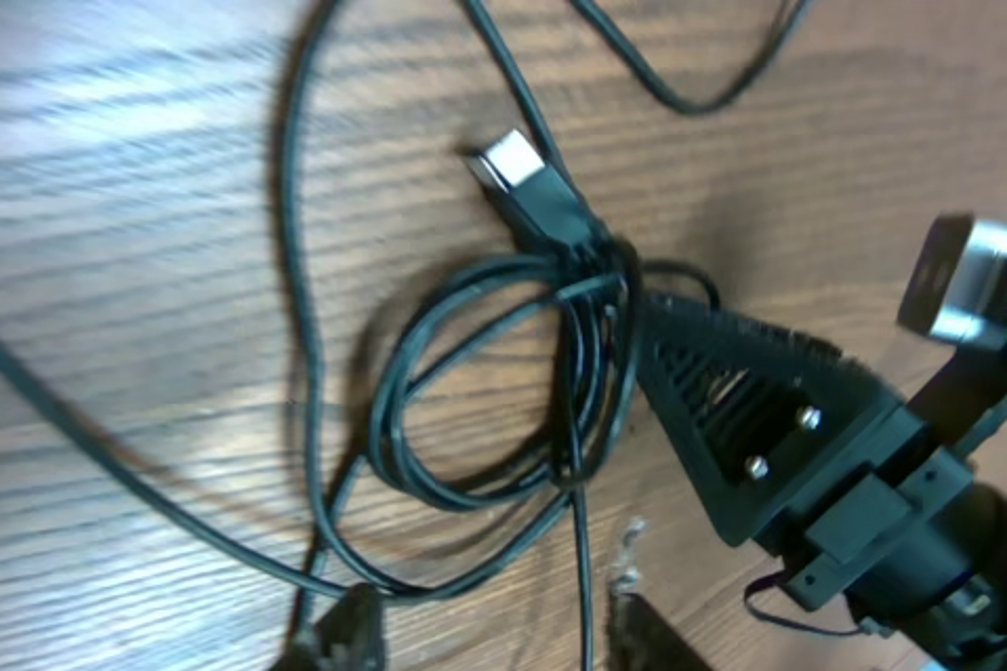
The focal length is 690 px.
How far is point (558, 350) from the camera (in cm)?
25.8
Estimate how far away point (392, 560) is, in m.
0.239
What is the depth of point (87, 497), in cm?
17.4
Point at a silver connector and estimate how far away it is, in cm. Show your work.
Position in the image: (509, 160)
Opposite edges: (481, 180), (531, 145)
Size in pixels = √((531 − 481)² + (180 − 145)²) = 61 px
True size ≈ 1.9 cm
Distance = focal length × true size ÷ size in pixels = 690 × 1.9 ÷ 61 = 21.5 cm
